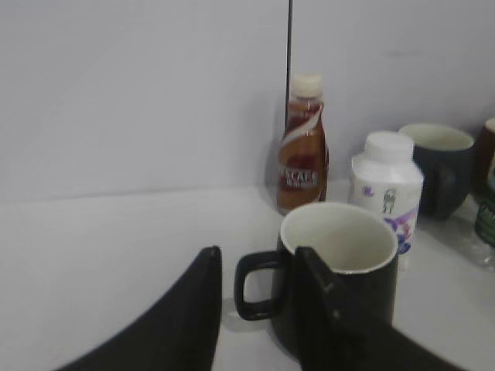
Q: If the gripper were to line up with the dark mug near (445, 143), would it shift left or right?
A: Right
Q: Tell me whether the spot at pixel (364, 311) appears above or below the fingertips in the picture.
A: Below
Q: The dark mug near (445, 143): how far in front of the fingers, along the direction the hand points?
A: 32.5 cm
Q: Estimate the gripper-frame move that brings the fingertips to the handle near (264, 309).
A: 0.9 cm right; 12.2 cm down; 12.5 cm forward
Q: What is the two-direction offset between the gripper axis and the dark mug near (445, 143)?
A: 22.4 cm right; 5.4 cm down
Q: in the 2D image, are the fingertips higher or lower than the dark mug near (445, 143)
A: Lower
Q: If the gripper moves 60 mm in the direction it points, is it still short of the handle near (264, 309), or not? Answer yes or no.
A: Yes
